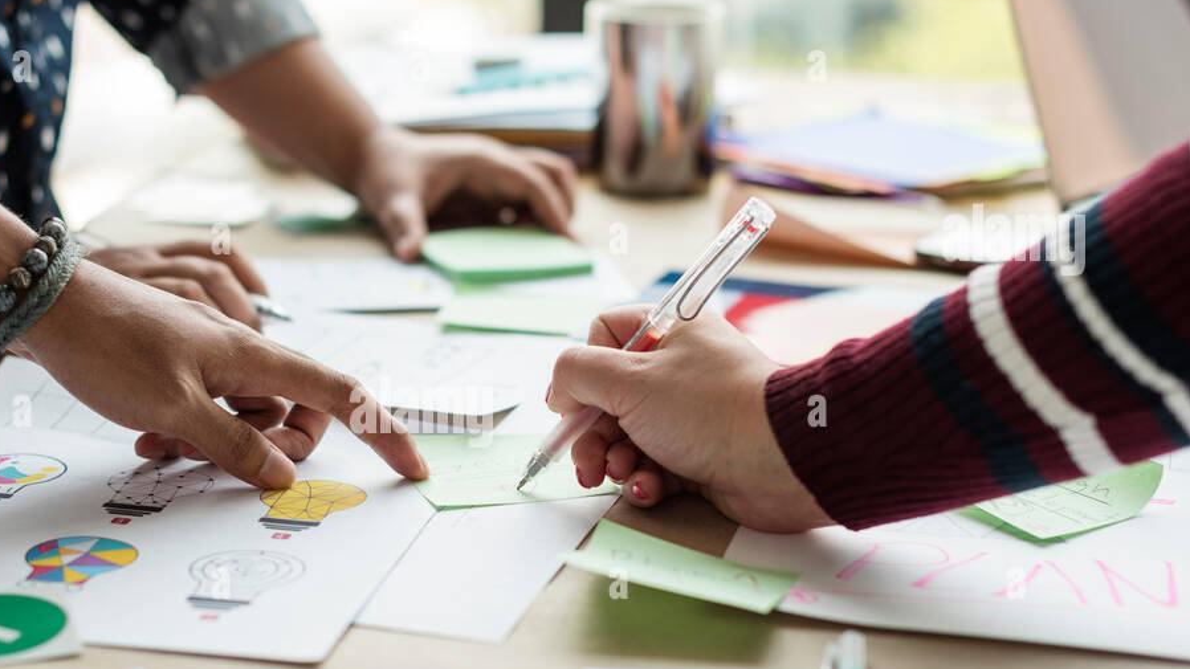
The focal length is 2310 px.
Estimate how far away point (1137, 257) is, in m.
0.724
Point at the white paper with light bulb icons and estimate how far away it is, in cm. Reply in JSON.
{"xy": [25, 535], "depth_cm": 79.7}
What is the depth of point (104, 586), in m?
0.762
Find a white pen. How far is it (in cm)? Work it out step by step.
Location: (669, 314)
Endpoints: (518, 489), (766, 204)
Size in pixels = sqrt((766 - 518)**2 + (489 - 204)**2) = 378 px
True size ~ 13.9 cm
Distance from the camera = focal length * true size / size in pixels = 2310 * 13.9 / 378 = 84.9 cm
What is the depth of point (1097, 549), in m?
0.791
